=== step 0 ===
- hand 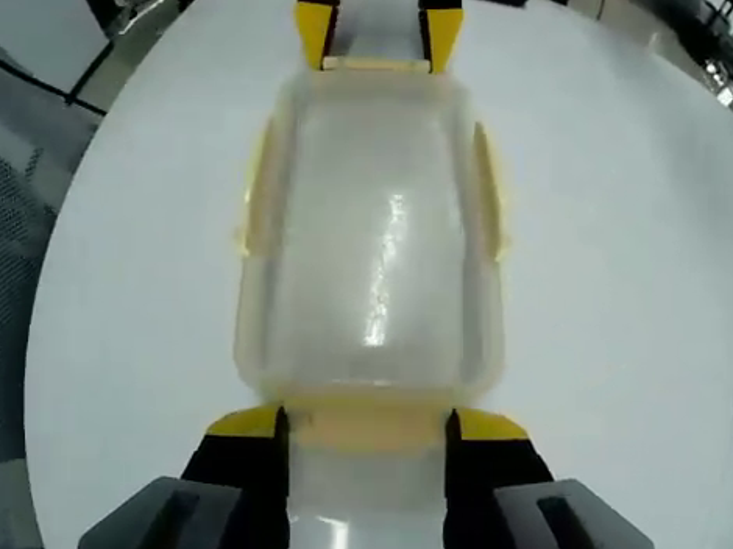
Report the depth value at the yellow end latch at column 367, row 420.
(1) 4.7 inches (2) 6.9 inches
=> (1) 4.7 inches
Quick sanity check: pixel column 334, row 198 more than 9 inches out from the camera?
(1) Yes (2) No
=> (2) No
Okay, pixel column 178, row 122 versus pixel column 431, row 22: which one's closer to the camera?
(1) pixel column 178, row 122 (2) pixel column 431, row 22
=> (2) pixel column 431, row 22
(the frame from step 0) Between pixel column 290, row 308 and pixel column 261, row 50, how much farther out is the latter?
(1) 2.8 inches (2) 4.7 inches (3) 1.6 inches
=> (1) 2.8 inches
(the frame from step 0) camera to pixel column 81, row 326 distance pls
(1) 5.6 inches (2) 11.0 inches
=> (1) 5.6 inches
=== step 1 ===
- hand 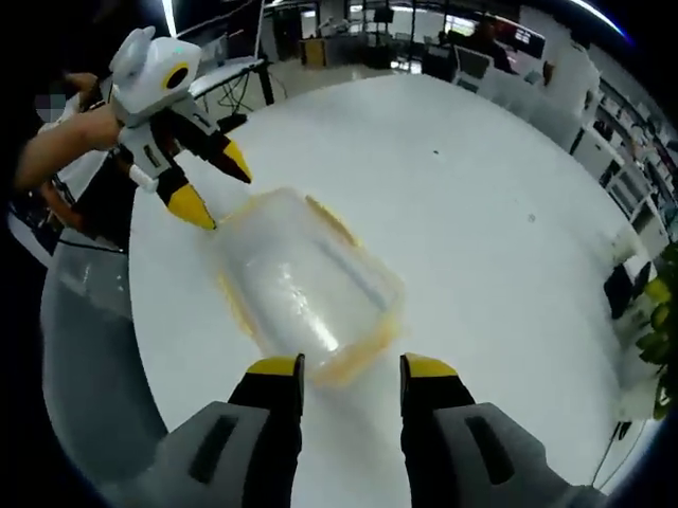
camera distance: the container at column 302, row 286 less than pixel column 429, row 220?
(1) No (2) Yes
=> (2) Yes
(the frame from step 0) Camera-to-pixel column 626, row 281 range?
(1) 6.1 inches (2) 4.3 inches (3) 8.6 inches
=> (1) 6.1 inches
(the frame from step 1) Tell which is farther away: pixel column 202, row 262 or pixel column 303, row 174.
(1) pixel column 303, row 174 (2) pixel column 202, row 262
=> (1) pixel column 303, row 174
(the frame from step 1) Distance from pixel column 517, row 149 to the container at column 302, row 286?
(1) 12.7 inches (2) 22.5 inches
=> (2) 22.5 inches
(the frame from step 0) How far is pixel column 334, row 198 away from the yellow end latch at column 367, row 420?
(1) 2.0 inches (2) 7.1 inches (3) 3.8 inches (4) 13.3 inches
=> (3) 3.8 inches
